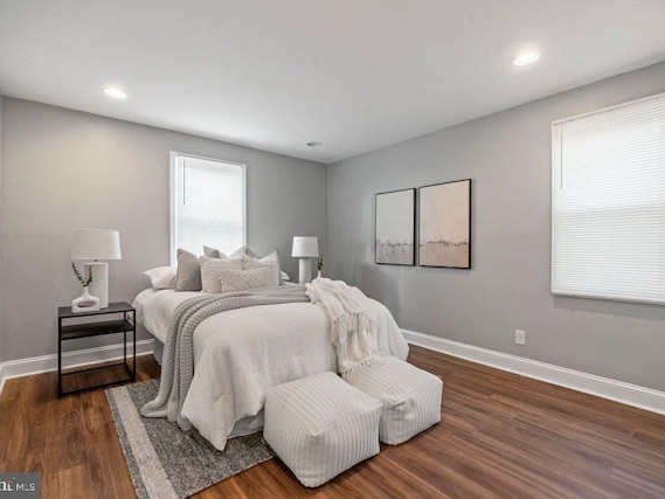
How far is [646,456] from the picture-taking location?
1.99m

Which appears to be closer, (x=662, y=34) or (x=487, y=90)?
(x=662, y=34)

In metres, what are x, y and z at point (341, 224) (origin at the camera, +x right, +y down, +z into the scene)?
(0.15, -0.38, 5.28)

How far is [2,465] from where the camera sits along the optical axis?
1.85 m

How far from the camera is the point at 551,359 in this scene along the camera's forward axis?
3058mm

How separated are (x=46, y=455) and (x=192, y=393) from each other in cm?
85

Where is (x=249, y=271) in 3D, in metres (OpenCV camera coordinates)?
(-0.84, 0.23, 3.48)

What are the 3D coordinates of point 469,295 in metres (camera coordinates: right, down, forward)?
(1.46, 0.49, 3.66)

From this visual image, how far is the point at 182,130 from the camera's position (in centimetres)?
396

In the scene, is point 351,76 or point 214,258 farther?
point 214,258

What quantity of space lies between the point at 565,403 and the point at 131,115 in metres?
4.70

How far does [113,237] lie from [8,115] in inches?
58.1

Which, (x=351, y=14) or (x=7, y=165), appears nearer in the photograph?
(x=351, y=14)

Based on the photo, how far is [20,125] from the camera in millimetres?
3137

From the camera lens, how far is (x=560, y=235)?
301 cm

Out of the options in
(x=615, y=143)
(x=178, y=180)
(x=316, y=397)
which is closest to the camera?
(x=316, y=397)

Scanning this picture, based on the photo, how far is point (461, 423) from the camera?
7.65ft

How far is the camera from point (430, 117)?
3.59m

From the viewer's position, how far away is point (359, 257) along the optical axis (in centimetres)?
496

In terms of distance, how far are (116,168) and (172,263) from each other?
3.77 feet

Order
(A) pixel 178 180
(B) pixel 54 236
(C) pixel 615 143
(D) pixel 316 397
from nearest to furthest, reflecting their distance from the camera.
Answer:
(D) pixel 316 397 → (C) pixel 615 143 → (B) pixel 54 236 → (A) pixel 178 180

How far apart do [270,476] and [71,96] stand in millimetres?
3500

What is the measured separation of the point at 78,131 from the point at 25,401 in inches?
97.2
